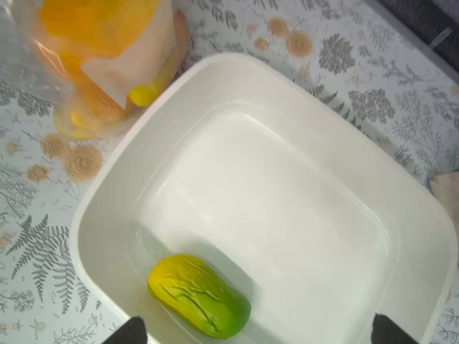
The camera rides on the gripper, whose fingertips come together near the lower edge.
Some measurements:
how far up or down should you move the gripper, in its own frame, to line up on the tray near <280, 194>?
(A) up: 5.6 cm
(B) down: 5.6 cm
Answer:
(B) down: 5.6 cm
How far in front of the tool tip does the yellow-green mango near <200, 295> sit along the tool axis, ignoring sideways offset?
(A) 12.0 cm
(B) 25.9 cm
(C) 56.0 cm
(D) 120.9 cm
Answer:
(A) 12.0 cm
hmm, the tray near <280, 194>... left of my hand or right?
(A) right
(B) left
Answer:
(A) right
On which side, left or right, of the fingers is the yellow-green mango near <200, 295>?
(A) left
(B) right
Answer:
(A) left
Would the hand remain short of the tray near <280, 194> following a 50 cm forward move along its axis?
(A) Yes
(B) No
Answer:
(B) No
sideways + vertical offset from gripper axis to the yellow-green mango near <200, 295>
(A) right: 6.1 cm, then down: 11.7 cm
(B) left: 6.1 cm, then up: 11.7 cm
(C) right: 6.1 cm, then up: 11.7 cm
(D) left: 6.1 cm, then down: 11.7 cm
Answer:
(D) left: 6.1 cm, then down: 11.7 cm
